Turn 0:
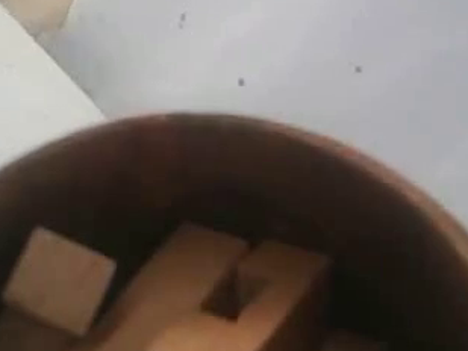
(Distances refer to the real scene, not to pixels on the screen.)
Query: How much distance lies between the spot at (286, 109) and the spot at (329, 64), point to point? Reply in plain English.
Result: Around 0.049 metres.
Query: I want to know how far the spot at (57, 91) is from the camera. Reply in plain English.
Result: Around 0.586 metres.
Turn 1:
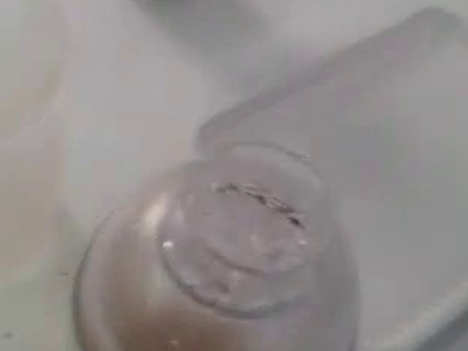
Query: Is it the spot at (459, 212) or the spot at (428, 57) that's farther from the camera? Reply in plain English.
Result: The spot at (428, 57) is further away.
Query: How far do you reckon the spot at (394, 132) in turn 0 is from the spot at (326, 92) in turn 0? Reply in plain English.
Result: Best guess: 0.059 metres.
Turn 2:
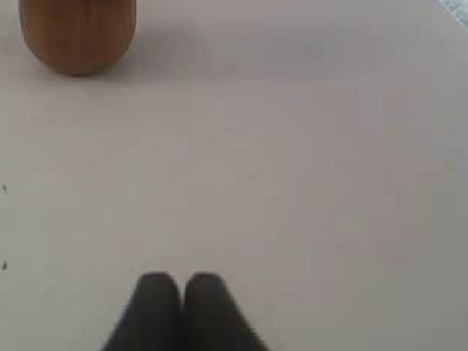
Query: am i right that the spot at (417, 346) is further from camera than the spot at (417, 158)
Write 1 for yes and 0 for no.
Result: 0
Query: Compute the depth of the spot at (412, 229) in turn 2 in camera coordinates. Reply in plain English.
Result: It's roughly 0.390 metres from the lens.
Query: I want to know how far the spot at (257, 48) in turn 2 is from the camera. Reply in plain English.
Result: I'd estimate 0.529 metres.
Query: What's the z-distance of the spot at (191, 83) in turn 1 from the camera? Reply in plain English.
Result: 0.482 metres or so.
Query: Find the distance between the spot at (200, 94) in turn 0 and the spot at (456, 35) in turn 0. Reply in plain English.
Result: approx 0.209 metres
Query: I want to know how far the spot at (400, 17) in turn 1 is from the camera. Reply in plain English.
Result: Approximately 0.559 metres.
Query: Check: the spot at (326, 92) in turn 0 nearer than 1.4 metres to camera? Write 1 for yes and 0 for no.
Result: 1
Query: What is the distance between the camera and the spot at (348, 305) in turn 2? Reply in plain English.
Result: Its depth is about 0.344 metres.
